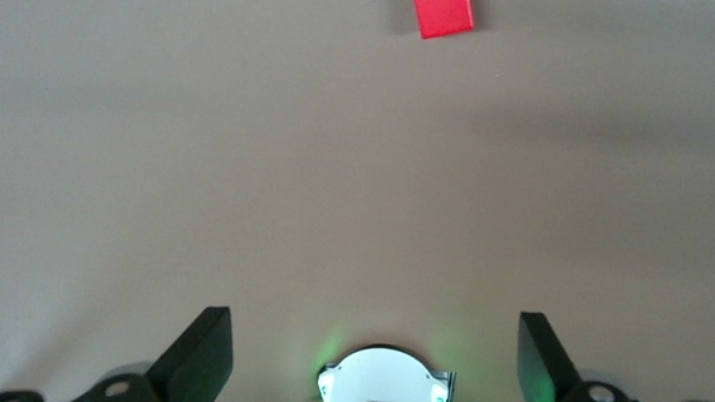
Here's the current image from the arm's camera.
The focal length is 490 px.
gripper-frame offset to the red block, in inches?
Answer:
Right 2 inches, up 7 inches and forward 12 inches.
